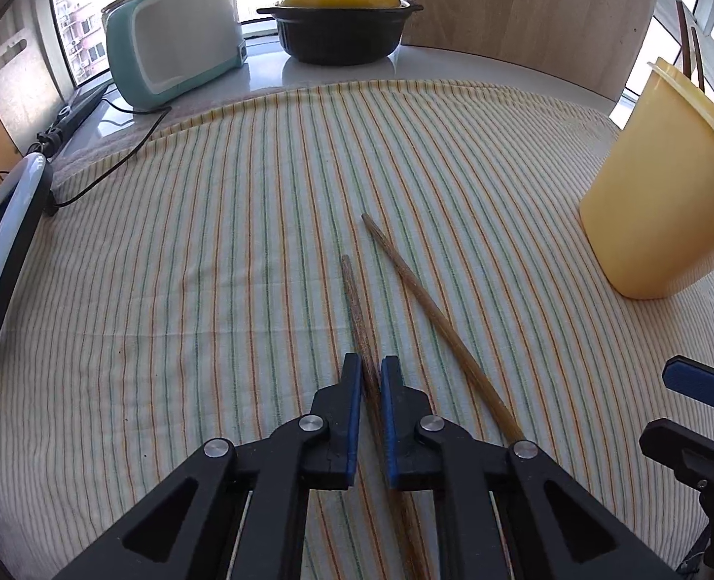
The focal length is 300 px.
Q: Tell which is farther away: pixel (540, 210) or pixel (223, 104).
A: Pixel (223, 104).
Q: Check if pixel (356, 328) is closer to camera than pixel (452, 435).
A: No.
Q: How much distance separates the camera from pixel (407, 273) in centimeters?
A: Approximately 14.8 centimeters.
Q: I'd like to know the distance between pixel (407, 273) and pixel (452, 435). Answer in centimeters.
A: Approximately 8.8 centimeters.
